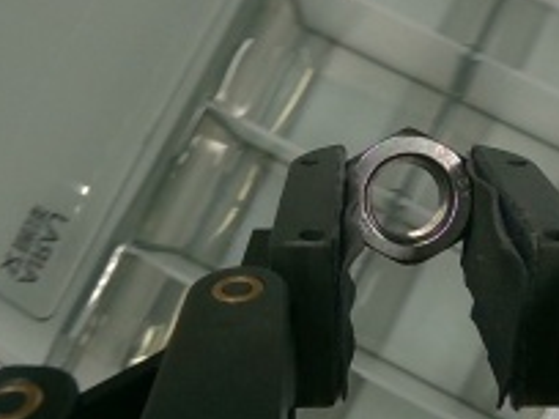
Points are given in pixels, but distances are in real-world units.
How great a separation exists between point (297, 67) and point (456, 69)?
0.205 feet

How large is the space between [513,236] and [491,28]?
0.502 feet

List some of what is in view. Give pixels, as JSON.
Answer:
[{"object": "hex nut", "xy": [412, 195]}]

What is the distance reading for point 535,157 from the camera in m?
0.202

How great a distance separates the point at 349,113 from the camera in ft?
0.710

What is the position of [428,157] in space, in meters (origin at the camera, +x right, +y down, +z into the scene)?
(0.024, -0.008, 0.093)

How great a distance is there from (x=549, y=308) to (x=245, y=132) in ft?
0.455

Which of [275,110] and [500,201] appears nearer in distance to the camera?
[500,201]

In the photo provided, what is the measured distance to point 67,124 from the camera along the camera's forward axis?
0.738 feet

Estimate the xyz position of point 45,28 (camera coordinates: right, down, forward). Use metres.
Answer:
(-0.085, -0.067, 0.235)

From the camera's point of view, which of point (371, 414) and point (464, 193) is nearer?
point (464, 193)

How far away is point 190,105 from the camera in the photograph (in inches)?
7.46

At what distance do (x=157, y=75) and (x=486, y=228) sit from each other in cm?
16.2

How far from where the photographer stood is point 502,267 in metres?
0.082

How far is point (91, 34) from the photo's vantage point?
0.758 feet

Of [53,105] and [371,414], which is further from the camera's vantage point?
[53,105]

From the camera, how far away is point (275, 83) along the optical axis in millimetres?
222

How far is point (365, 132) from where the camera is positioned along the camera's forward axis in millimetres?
214
